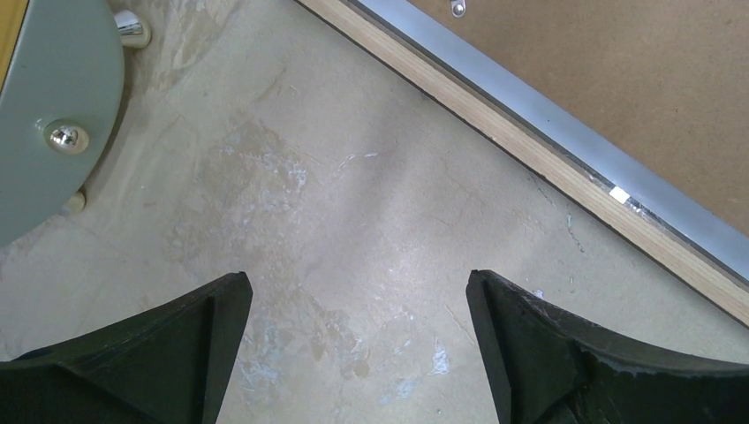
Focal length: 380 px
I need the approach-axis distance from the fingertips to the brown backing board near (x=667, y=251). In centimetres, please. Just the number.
5.6
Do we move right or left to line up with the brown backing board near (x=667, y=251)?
right
